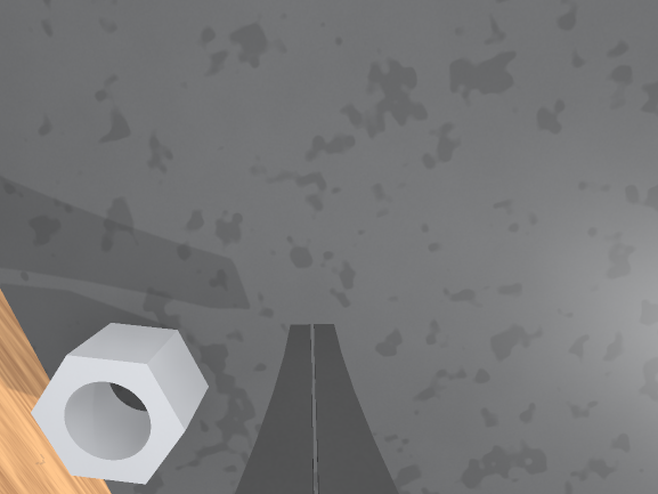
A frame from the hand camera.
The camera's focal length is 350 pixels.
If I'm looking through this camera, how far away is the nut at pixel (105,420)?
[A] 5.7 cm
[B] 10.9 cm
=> [B] 10.9 cm
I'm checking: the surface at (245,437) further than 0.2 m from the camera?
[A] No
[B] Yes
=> [A] No
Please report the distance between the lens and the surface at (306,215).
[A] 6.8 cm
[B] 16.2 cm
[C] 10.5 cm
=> [C] 10.5 cm
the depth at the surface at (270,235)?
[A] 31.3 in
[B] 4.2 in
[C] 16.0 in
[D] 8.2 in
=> [B] 4.2 in
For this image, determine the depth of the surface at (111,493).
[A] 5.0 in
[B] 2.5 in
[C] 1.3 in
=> [A] 5.0 in
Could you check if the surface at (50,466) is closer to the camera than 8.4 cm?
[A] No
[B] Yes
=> [A] No
